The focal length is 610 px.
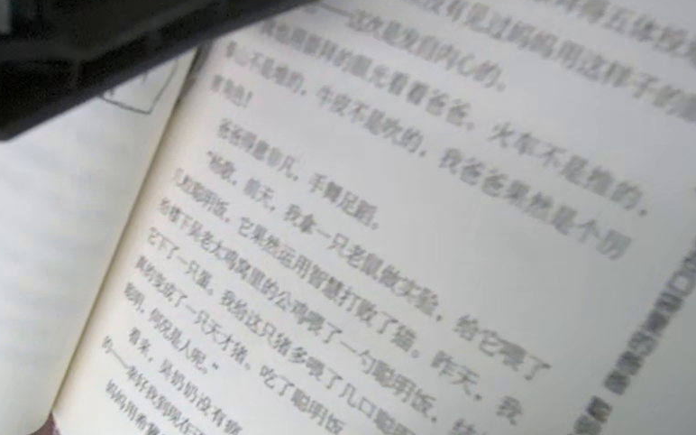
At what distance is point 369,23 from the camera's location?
0.448 ft

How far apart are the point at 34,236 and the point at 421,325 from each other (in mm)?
90

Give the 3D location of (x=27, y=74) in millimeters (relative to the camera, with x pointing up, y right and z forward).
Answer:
(20, -48, 88)

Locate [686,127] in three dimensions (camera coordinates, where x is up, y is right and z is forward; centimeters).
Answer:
(1.4, 5.8, 11.9)

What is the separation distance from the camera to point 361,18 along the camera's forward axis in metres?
0.137

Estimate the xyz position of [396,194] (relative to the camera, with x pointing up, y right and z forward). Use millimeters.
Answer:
(4, 9, 134)

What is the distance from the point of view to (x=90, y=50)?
0.092 metres

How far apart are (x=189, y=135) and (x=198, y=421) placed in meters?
0.067

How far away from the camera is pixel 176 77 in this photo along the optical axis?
14.1 centimetres

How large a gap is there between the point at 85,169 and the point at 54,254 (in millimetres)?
21

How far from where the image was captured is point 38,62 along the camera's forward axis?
8.8 centimetres

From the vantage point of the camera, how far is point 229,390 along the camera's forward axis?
14.5 centimetres

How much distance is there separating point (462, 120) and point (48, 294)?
0.102 m

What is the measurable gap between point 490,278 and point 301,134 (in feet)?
0.166

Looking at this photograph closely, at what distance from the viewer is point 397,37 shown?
13.5 centimetres

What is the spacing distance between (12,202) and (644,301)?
0.433 ft

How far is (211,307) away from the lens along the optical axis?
14.7 cm

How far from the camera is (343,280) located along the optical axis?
0.449 ft
